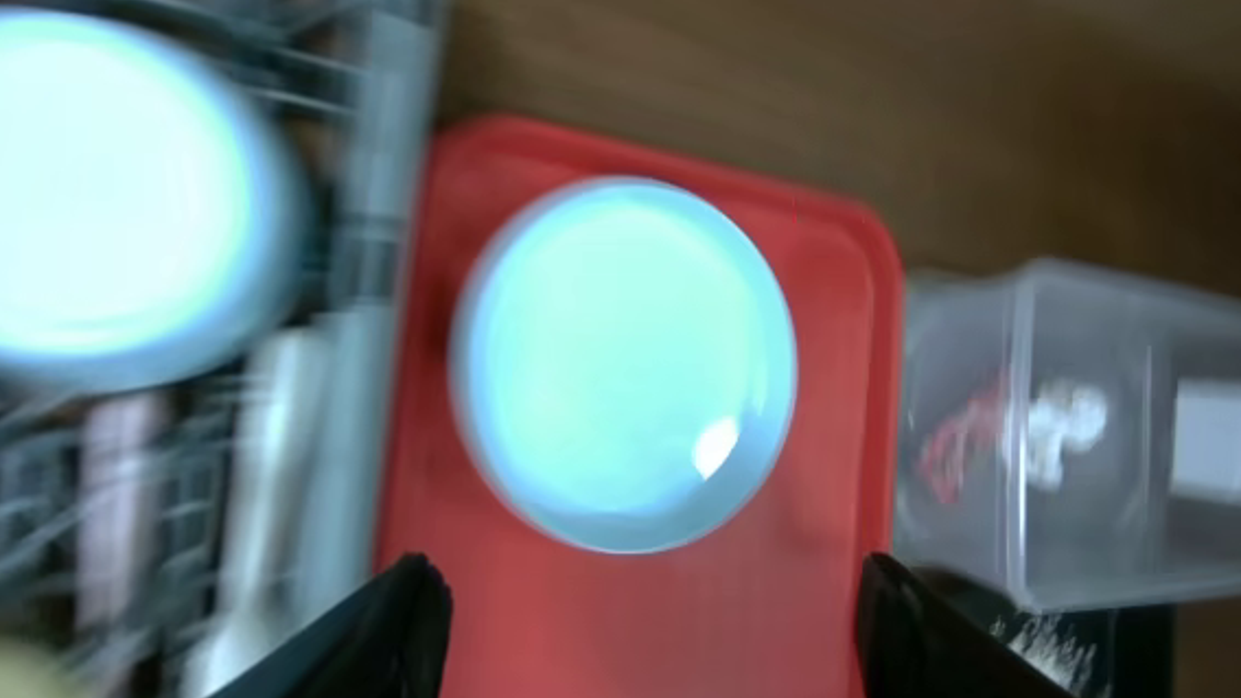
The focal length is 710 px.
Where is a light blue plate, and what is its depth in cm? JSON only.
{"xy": [624, 364], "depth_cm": 37.3}
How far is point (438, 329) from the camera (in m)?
0.333
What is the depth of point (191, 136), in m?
0.211
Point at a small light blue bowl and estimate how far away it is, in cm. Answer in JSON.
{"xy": [95, 184], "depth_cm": 20.2}
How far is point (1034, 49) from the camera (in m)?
0.552
